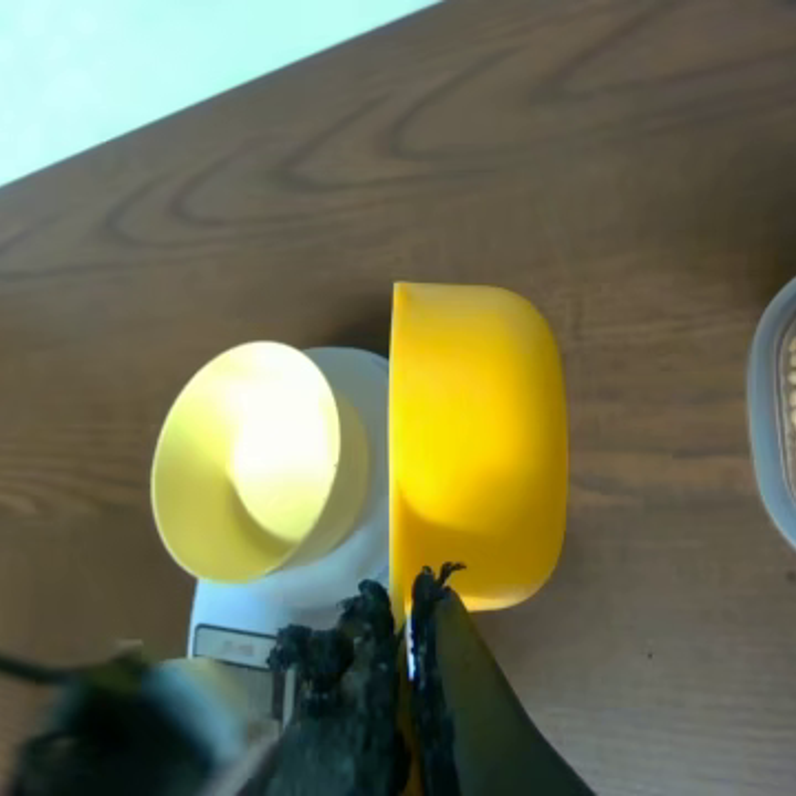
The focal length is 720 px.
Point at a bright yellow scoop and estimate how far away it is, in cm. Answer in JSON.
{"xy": [474, 361], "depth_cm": 11.4}
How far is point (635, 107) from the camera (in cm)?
38.6
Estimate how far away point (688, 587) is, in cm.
30.4
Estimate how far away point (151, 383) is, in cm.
52.8
